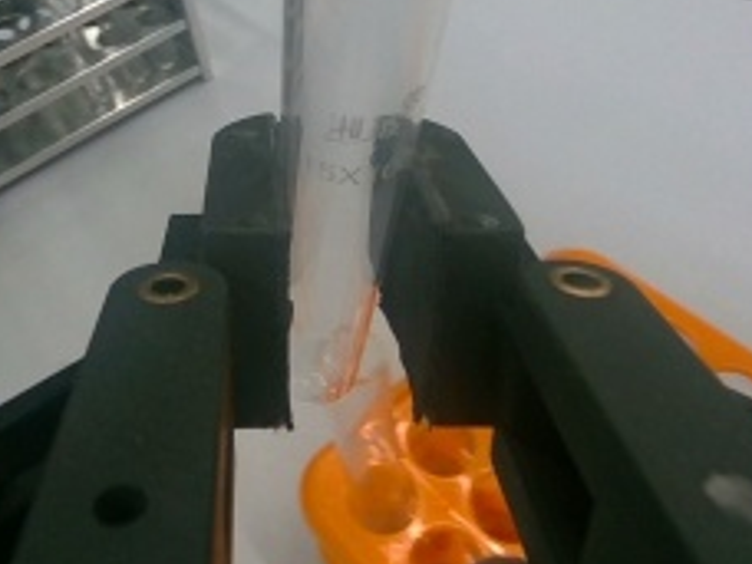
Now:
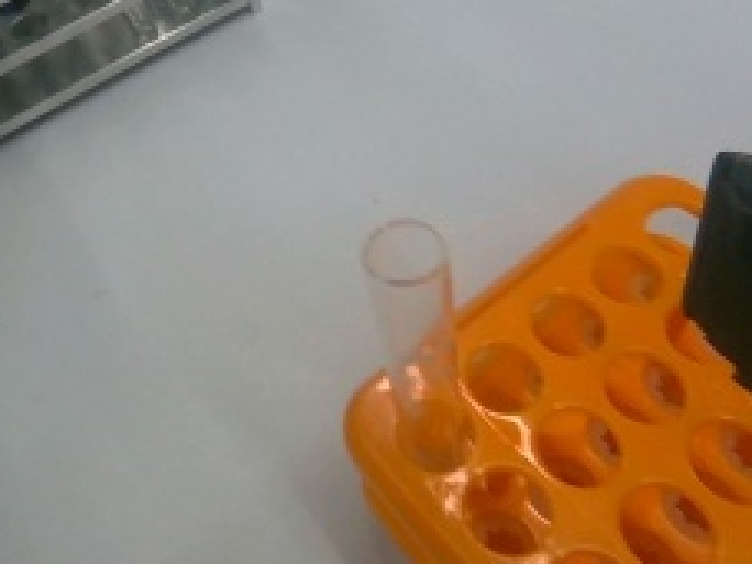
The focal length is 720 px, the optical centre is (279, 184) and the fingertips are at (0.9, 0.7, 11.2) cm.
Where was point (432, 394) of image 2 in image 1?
[377, 461]
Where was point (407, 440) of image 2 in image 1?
[356, 505]
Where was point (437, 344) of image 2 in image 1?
[378, 426]
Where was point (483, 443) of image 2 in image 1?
[424, 503]
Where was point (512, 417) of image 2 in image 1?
[449, 477]
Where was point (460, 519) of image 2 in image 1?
out of view
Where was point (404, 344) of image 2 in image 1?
[350, 428]
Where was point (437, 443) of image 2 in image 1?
[383, 505]
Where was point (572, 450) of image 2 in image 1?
[502, 505]
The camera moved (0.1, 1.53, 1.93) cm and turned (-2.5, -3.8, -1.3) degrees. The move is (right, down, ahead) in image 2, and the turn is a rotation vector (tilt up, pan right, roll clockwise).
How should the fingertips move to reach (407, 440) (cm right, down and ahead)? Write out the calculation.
In image 1: (356, 505)
Lens distortion: small
With the camera's turn undone = (356, 505) rotated by (2.5, 3.8, 1.3) degrees = (396, 473)
Disparity in y = 473 − 440 = 33 px
Pixels from centre = 473 − 184 = 289 px
Depth = (focal length × move down − pixels from centre × move ahead) / disparity = (720 × 1.53 − 289 × 1.93) / 33 = (1101.6 − 557.77) / 33 = 543.83 / 33 = 16.5 cm
Right of the camera = (x − centre x) × depth / focal length = (407 − 279) × 16.5 / 720 = 2.9 cm
Down from the camera = (y − centre y) × depth / focal length = (440 − 184) × 16.5 / 720 = 5.9 cm
Offset = (right, down, depth) − fingertips = (2.9, 5.9, 16.5) − (0.9, 0.7, 11.2) = (2.0, 5.2, 5.3) cm
If I closed now, would that point be between the fingertips? no
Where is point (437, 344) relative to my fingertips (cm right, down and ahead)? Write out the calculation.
In image 1: (378, 426)
Lens distortion: small
With the camera's turn undone = (378, 426) rotated by (2.5, 3.8, 1.3) degrees = (420, 397)
Disparity in y = 397 − 344 = 53 px
Pixels from centre = 397 − 184 = 213 px
Depth = (focal length × move down − pixels from centre × move ahead) / disparity = (720 × 1.53 − 213 × 1.93) / 53 = (1101.6 − 411.09) / 53 = 690.51 / 53 = 13.0 cm
Right of the camera = (x − centre x) × depth / focal length = (437 − 279) × 13.0 / 720 = 2.9 cm
Down from the camera = (y − centre y) × depth / focal length = (344 − 184) × 13.0 / 720 = 2.9 cm
Offset = (right, down, depth) − fingertips = (2.9, 2.9, 13.0) − (0.9, 0.7, 11.2) = (2.0, 2.2, 1.8) cm
If I closed now, would that point be between the fingertips? no
